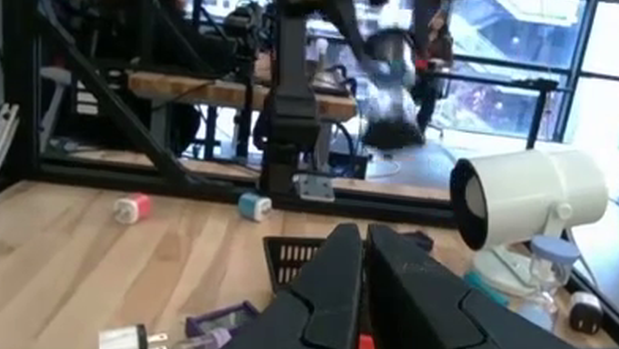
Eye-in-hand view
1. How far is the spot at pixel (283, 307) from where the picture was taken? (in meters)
0.070
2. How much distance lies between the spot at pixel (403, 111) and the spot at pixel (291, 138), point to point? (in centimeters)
34.8
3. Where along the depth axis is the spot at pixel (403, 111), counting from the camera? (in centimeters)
38.2
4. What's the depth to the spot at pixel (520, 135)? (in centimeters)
416.6
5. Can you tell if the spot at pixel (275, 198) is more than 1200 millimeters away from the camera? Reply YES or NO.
NO.
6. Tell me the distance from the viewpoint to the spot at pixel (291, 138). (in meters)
0.717
